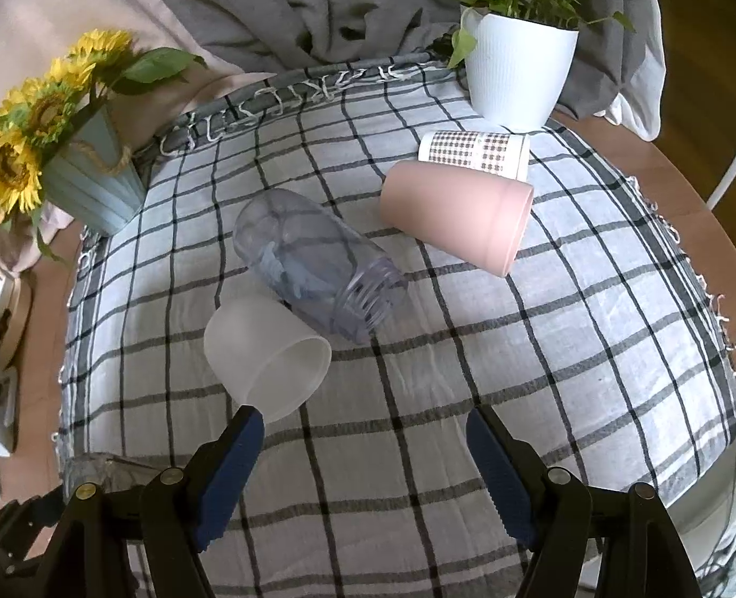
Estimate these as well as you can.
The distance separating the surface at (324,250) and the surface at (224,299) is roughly 122 millimeters.
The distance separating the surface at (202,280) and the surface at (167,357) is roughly 79 millimeters.
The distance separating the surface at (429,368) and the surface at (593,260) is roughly 182 millimeters.
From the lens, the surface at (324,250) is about 197 millimeters away.
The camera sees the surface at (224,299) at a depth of 265 millimeters.
